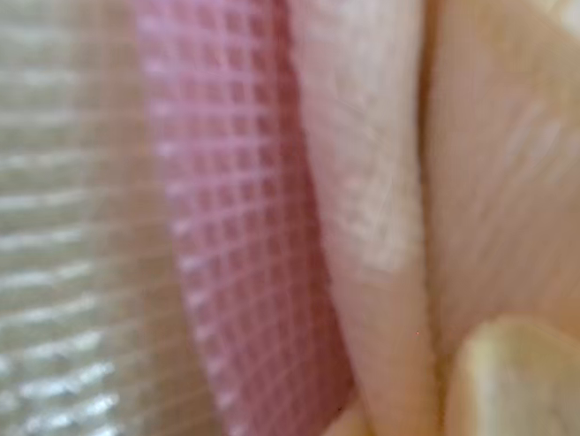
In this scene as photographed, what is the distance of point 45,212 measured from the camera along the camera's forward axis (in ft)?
0.160

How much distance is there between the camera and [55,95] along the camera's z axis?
0.159 feet

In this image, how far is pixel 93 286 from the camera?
51 millimetres

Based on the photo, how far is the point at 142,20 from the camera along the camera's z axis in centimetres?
5.1

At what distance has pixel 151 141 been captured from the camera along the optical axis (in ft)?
0.169
